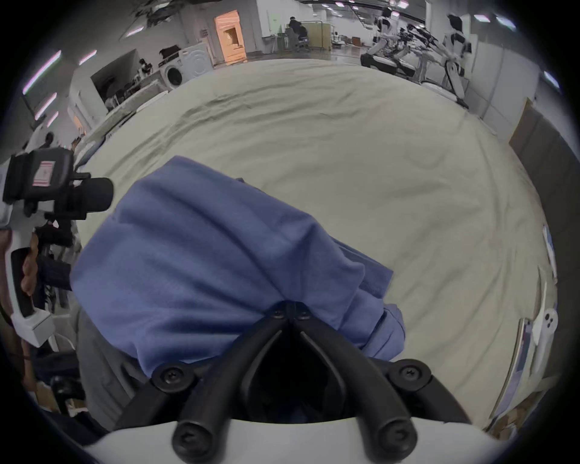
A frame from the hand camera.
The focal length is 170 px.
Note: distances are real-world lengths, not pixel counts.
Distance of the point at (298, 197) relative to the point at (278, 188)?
2.1 cm
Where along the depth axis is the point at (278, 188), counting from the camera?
15.3 cm
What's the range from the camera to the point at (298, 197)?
14.6 cm
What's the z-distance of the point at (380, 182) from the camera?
15.1 cm
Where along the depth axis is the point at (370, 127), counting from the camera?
19.9 cm
